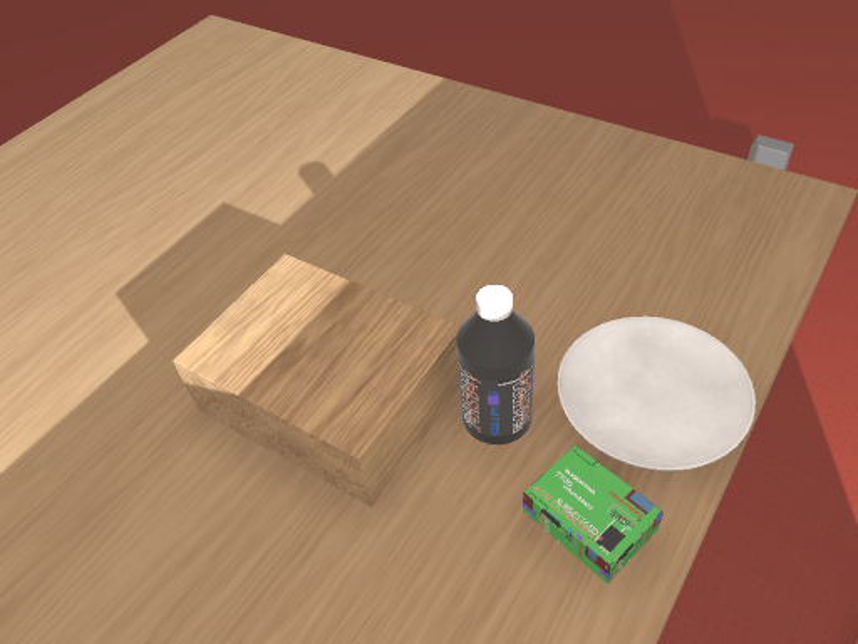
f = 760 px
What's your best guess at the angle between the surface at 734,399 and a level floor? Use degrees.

23

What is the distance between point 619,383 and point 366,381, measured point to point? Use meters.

0.260

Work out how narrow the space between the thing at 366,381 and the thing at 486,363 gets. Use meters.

0.015

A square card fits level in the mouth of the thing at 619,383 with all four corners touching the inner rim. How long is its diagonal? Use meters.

0.182

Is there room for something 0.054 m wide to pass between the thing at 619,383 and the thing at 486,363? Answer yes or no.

no

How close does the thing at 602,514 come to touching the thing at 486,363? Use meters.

0.055

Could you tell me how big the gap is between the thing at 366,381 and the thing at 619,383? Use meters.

0.093

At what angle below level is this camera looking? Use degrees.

47

